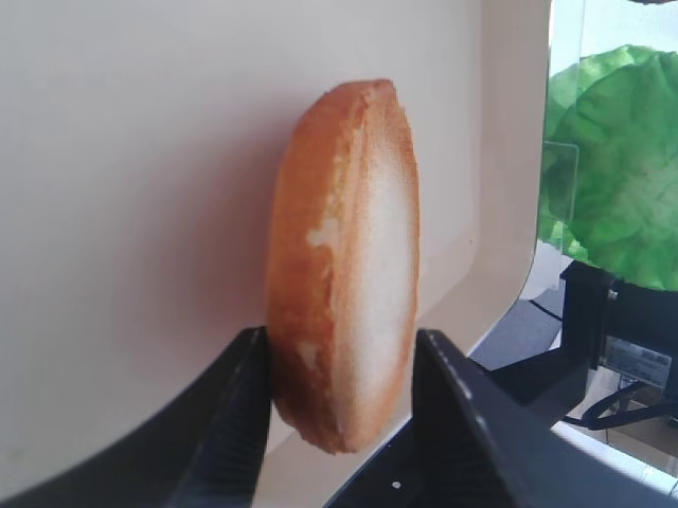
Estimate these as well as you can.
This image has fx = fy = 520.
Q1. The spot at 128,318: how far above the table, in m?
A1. 0.000 meters.

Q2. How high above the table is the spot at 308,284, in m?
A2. 0.049 meters.

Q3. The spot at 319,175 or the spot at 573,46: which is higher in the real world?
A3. The spot at 319,175.

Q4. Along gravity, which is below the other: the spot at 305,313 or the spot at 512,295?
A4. The spot at 512,295.

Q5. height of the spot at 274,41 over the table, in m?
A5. 0.000 meters.

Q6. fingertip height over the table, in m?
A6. 0.044 meters.

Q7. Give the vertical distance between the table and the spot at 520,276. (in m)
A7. 0.021 meters.

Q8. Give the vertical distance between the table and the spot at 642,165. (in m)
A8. 0.049 meters.

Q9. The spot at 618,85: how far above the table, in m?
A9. 0.036 meters.

